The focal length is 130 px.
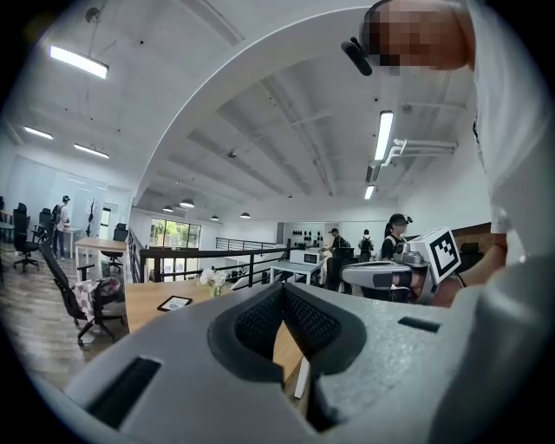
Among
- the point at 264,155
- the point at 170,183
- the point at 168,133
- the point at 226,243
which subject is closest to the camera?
the point at 168,133

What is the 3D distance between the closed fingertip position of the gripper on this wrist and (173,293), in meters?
1.112

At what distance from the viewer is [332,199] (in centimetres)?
565.2

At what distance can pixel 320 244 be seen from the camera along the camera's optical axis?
227.38 inches

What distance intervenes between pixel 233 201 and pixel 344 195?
5964 mm

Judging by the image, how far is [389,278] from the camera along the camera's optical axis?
5.37 inches

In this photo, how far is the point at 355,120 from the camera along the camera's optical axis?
1889mm

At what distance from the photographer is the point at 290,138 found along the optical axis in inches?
111.75

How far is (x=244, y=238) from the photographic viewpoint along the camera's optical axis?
701.5cm

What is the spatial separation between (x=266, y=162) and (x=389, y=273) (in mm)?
4450

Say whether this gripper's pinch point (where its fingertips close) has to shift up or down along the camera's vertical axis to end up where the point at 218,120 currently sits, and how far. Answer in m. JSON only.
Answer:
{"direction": "up", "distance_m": 2.277}

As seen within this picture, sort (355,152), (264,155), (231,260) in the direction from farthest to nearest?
(231,260), (264,155), (355,152)

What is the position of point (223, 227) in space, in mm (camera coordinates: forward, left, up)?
(7564, 3293, -442)

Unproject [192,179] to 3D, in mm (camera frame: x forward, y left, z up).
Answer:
(4841, 3577, 1706)

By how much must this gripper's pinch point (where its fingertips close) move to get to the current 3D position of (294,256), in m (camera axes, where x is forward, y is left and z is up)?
(2.475, -0.325, -0.675)

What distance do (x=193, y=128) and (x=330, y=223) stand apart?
5.696m

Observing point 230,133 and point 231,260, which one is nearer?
point 230,133

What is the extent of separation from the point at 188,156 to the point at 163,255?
3982 mm

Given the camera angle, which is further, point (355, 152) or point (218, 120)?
point (355, 152)

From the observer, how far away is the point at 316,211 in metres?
5.876

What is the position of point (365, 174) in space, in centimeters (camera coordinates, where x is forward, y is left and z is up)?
(368.3, -284.8, 148.7)

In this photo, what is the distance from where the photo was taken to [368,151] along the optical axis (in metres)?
2.607

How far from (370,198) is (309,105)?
15.588 feet

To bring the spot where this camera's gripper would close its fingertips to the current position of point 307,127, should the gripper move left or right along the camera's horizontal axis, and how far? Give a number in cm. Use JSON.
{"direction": "right", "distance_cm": 59.0}

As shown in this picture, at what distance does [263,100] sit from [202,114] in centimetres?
169.3

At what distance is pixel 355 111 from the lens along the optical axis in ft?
5.560

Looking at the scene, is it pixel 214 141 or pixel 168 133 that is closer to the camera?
pixel 168 133
